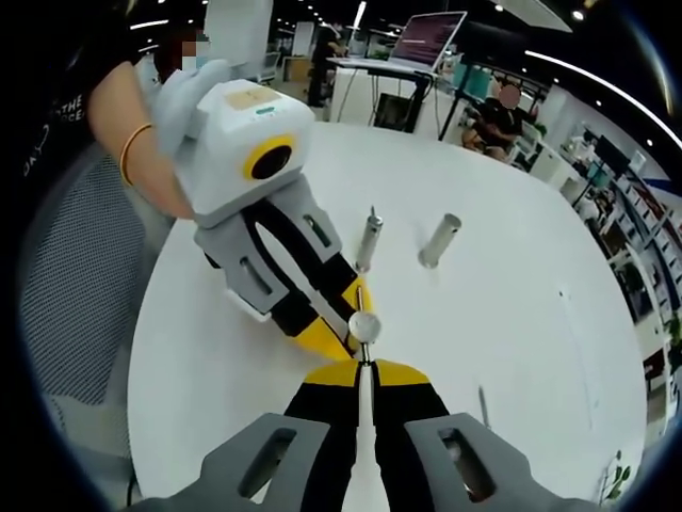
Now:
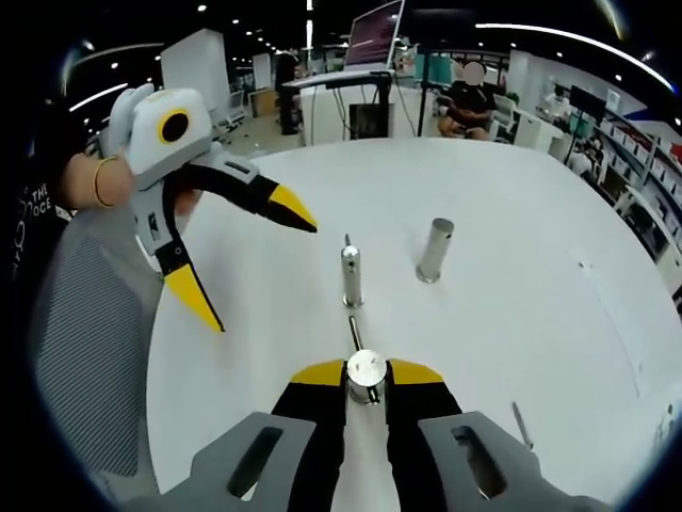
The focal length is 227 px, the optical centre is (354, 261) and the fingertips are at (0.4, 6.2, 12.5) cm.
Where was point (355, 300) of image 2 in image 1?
[364, 264]
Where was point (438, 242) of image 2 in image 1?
[444, 234]
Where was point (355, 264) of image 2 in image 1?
[377, 230]
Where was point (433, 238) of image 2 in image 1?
[441, 229]
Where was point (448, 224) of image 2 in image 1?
[456, 221]
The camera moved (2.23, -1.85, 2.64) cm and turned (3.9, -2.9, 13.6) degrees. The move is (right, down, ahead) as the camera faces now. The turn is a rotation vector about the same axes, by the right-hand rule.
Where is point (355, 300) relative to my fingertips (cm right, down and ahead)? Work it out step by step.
Match in image 1: (364, 264)
Lens distortion: small
Corrected for the turn = (364, 264) rotated by (-3.9, 2.9, -13.6) degrees = (378, 276)
Disparity in y = 276 − 300 = -24 px
Pixels from centre = 276 − 261 = 15 px
Depth = (focal length × move down − pixels from centre × move ahead) ÷ disparity = (227 × (-1.85) − 15 × 2.64) ÷ (-24) = (-419.95 − 39.6) ÷ (-24) = -459.55 ÷ (-24) = 19.1 cm
Right of the camera = (x − centre x) × depth ÷ focal length = (355 − 354) × 19.1 ÷ 227 = 0.1 cm
Down from the camera = (y − centre y) × depth ÷ focal length = (300 − 261) × 19.1 ÷ 227 = 3.3 cm
Offset = (right, down, depth) − fingertips = (0.1, 3.3, 19.1) − (0.4, 6.2, 12.5) = (-0.3, -2.9, 6.6) cm
If I closed now, would that point be between the fingertips? no
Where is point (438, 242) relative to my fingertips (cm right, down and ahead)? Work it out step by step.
Match in image 1: (444, 234)
Lens distortion: too large to triangulate
Depth ≈ 17.8 cm
Right of the camera ≈ 6.9 cm
Down from the camera ≈ -1.6 cm
Offset = (right, down, depth) − fingertips = (6.9, -1.6, 17.8) − (0.4, 6.2, 12.5) = (6.5, -7.8, 5.3) cm
If I closed now, would that point be between the fingertips? no
